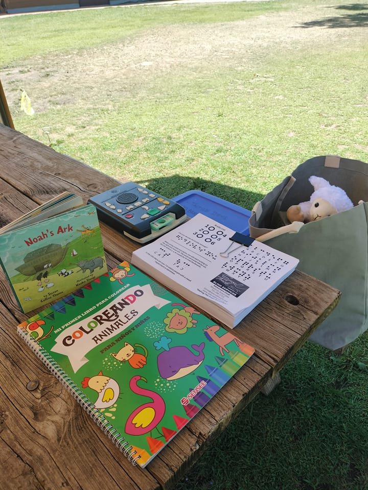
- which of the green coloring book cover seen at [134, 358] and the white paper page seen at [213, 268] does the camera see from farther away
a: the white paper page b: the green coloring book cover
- a
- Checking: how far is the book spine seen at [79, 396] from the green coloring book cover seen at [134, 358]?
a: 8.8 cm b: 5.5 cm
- a
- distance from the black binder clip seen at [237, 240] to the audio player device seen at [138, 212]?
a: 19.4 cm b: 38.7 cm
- a
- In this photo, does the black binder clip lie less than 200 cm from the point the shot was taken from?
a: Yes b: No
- a
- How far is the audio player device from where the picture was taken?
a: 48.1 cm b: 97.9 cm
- b
